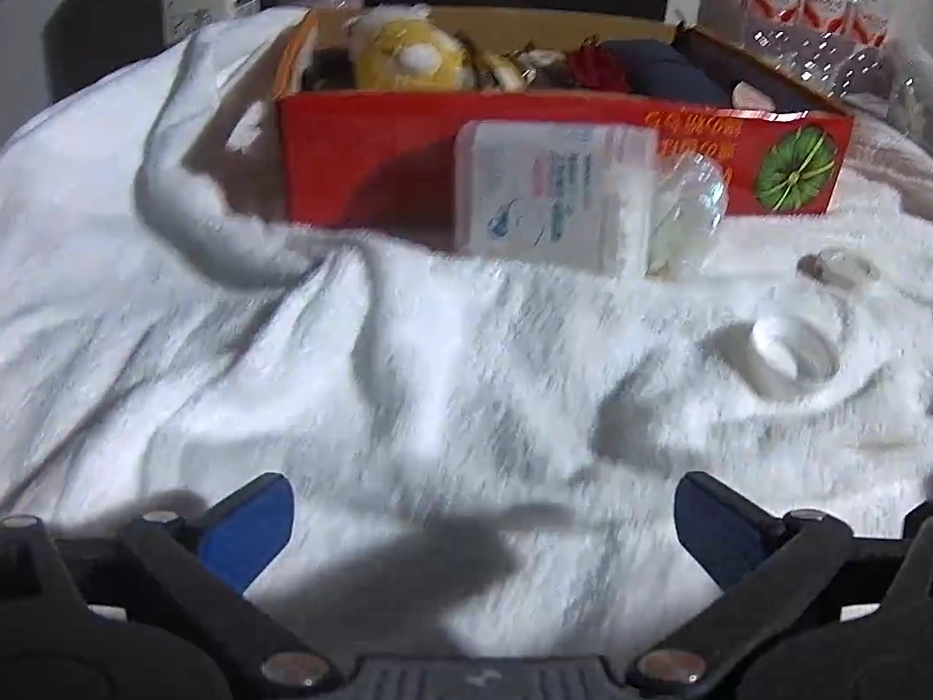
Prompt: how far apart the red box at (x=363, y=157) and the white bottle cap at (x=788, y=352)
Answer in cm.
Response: Around 20.6 centimeters.

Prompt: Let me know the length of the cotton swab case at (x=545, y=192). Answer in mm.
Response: Probably 82 millimeters.

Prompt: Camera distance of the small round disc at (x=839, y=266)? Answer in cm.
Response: 31.0 centimeters.

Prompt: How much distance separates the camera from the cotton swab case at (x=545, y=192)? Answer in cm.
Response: Estimated at 25.0 centimeters.

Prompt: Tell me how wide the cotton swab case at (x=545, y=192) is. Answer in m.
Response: Close to 0.057 meters.

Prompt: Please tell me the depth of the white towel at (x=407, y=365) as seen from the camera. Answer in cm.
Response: Roughly 22.1 centimeters.

